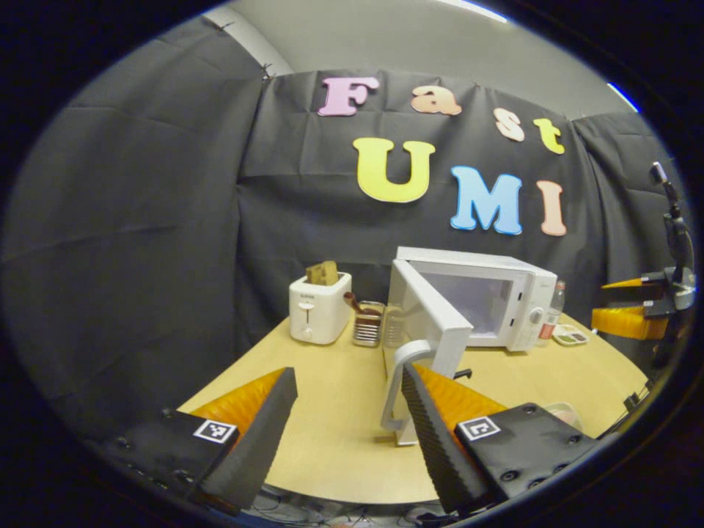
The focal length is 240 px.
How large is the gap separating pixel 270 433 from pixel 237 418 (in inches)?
0.67

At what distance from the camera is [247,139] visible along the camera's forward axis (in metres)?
0.857

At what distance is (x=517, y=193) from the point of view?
872mm

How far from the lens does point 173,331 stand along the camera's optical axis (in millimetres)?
549

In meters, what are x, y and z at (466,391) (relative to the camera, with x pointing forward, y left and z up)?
(0.095, -0.061, -0.076)

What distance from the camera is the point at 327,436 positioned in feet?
0.889

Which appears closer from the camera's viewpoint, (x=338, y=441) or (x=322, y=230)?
(x=338, y=441)

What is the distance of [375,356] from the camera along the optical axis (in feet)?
1.813

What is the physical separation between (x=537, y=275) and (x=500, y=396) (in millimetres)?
340

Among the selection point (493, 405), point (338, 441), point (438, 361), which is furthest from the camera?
point (338, 441)

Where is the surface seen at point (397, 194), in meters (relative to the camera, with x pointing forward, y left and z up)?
(0.919, -0.191, 0.326)

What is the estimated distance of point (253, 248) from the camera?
935 millimetres

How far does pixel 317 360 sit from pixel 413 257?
1.206 ft

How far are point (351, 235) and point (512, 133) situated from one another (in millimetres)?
1096

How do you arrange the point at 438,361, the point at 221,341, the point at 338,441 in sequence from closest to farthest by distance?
1. the point at 438,361
2. the point at 338,441
3. the point at 221,341

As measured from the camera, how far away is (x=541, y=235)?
88.3 cm

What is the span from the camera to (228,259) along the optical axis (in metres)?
0.837

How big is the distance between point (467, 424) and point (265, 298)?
1.014 m

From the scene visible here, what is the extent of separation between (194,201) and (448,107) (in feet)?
4.089

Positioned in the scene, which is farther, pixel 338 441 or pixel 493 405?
pixel 338 441

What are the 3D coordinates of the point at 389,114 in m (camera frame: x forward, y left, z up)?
(0.895, -0.182, 0.816)

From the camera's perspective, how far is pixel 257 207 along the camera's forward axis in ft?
2.972

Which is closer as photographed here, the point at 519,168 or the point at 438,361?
the point at 438,361
